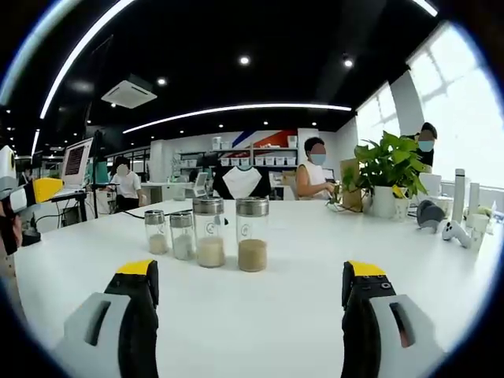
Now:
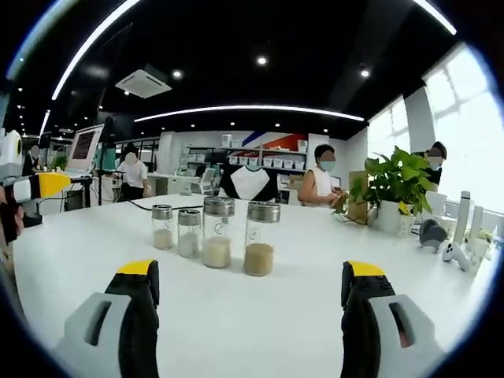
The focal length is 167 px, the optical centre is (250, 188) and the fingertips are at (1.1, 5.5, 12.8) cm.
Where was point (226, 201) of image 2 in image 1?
[214, 199]
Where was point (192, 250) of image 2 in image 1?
[187, 252]
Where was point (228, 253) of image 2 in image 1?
[222, 252]
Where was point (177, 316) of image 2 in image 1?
[176, 316]
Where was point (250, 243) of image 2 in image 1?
[242, 240]
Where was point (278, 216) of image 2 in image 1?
[266, 209]
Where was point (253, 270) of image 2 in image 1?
[247, 266]
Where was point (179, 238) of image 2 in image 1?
[173, 241]
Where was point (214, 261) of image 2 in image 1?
[209, 261]
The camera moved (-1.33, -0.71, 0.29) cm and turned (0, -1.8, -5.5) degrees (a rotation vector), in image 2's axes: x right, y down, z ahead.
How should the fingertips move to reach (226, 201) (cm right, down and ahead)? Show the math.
In image 1: (214, 199)
Lens distortion: small
Without the rotation = (214, 199) rotated by (0, 1.8, 5.5) degrees = (219, 196)
Parallax in x = 219 - 226 = -7 px, too small to triangulate
Depth: about 25.9 cm
Right of the camera = (x - centre x) * depth / focal length = (226 - 250) * 25.9 / 167 = -3.7 cm
Down from the camera = (y - centre y) * depth / focal length = (201 - 188) * 25.9 / 167 = 2.0 cm
Offset = (right, down, depth) - fingertips = (-3.7, 2.0, 25.9) - (1.1, 5.5, 12.8) = (-4.8, -3.5, 13.1) cm
Would closing now pinch that exact spot? no
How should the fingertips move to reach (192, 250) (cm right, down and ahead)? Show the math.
In image 1: (187, 252)
Lens distortion: small
Without the rotation = (187, 252) rotated by (0, 1.8, 5.5) degrees = (187, 245)
Parallax in x = 187 - 192 = -5 px, too small to triangulate
Depth: about 28.4 cm
Right of the camera: about -10.9 cm
Down from the camera: about 11.7 cm
Offset = (right, down, depth) - fingertips = (-10.9, 11.7, 28.4) - (1.1, 5.5, 12.8) = (-12.0, 6.2, 15.6) cm
Would closing now pinch that exact spot? no
